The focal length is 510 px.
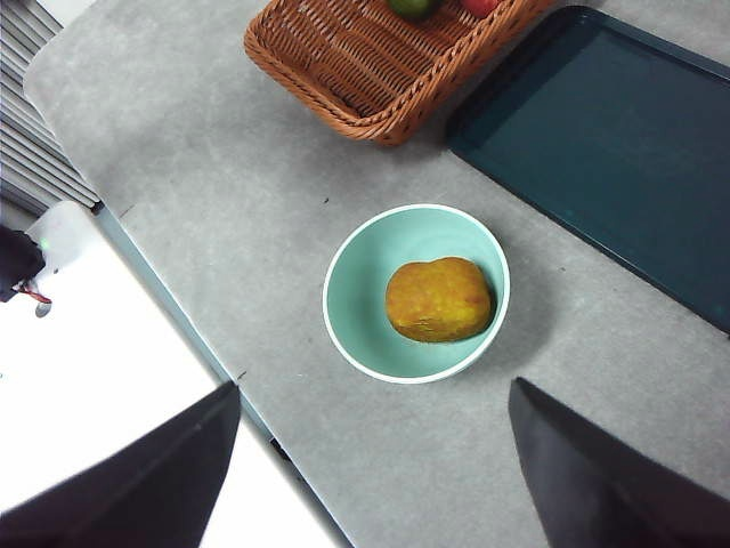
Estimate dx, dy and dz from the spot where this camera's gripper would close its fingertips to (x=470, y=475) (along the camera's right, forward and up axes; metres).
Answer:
(0.059, 0.199, -0.097)

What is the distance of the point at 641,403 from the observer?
1.013ft

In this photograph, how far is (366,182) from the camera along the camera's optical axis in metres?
0.432

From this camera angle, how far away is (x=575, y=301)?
1.127 ft

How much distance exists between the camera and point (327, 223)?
42.8cm

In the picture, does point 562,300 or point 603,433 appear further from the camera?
point 562,300

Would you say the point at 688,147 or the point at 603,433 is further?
the point at 688,147

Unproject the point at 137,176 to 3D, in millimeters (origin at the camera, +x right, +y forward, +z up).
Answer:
(-236, 516, 96)

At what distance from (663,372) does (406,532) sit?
7.25 inches

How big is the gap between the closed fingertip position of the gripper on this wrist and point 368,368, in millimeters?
204

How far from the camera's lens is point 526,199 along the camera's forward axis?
0.378 metres

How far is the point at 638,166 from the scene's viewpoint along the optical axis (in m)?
0.361

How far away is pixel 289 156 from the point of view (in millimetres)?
467

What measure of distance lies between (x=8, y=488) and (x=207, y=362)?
0.653 ft

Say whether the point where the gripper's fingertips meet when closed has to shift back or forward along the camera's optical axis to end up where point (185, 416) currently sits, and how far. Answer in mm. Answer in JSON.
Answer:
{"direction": "back", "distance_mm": 21}

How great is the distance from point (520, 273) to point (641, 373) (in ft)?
0.321

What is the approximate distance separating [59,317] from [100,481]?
467 millimetres

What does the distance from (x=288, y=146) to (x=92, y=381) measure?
264mm

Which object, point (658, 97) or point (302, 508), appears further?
point (658, 97)

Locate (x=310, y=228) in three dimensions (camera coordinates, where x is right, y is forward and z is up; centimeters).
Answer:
(-5.3, 43.1, 3.7)

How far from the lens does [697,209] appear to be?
338 mm

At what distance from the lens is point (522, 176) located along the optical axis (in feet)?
1.267

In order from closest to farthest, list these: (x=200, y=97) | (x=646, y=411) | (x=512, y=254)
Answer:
(x=646, y=411) < (x=512, y=254) < (x=200, y=97)

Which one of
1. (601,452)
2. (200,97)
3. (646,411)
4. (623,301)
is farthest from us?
(200,97)

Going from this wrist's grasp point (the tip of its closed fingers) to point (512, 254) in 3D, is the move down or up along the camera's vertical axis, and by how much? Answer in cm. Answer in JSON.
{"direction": "up", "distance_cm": 4.3}

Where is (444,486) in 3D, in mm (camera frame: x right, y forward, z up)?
(44, 324, -135)

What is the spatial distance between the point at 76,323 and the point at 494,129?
40.1 cm
